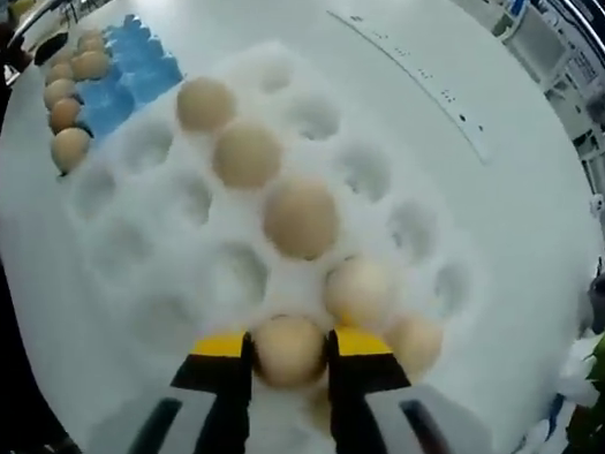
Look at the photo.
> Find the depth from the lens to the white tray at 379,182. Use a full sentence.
The distance between the camera and the white tray at 379,182 comes out to 152 mm.
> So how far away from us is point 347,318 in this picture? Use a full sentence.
Point 347,318 appears at a camera distance of 120 mm.
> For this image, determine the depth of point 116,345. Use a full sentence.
Point 116,345 appears at a camera distance of 131 mm.
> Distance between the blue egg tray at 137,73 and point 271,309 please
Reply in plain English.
Straight-line distance, the blue egg tray at 137,73 to point 271,309: 229 mm.
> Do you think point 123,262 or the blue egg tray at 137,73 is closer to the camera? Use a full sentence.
Weighing point 123,262 against the blue egg tray at 137,73 for camera distance, the nearer is point 123,262.
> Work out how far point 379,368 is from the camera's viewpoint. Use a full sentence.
From where the picture was taken, point 379,368 is about 74 mm away.
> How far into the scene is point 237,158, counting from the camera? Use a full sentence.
Along the camera's viewing axis, point 237,158 is 130 mm out.
